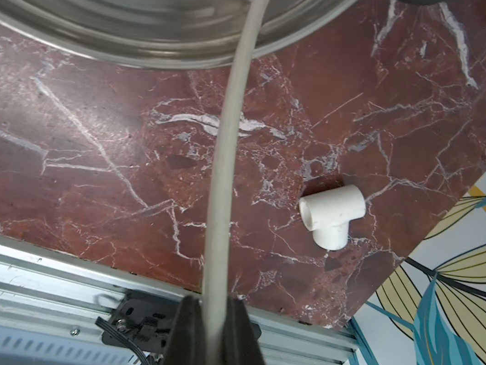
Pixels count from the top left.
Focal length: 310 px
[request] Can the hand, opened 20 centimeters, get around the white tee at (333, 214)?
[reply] yes
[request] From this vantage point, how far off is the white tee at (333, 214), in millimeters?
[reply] The camera sees the white tee at (333, 214) at a depth of 324 millimeters.
